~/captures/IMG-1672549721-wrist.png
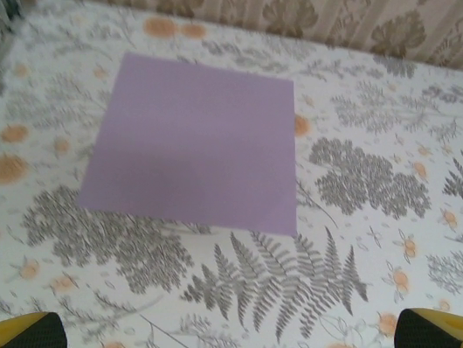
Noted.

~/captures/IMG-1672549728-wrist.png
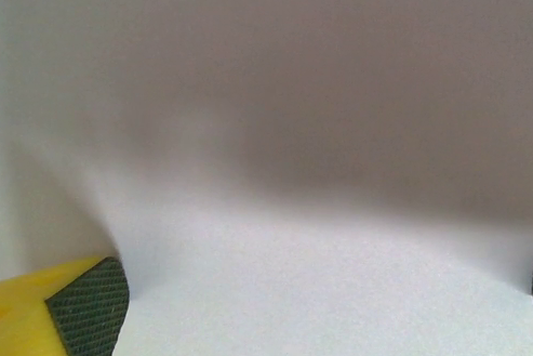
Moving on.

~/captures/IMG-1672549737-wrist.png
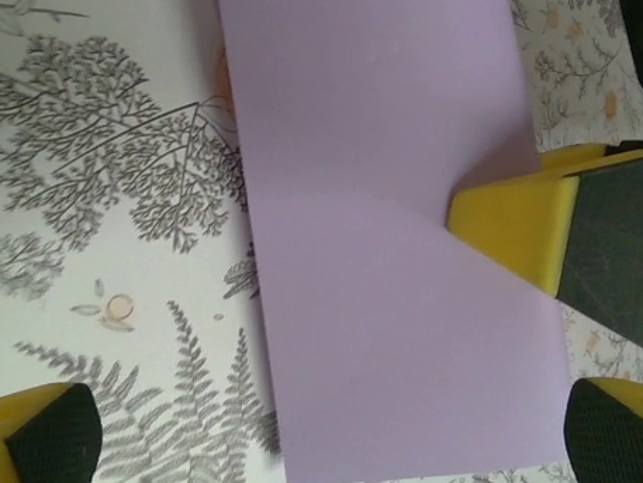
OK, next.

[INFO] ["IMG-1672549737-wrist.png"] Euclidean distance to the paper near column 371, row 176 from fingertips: 9.4 cm
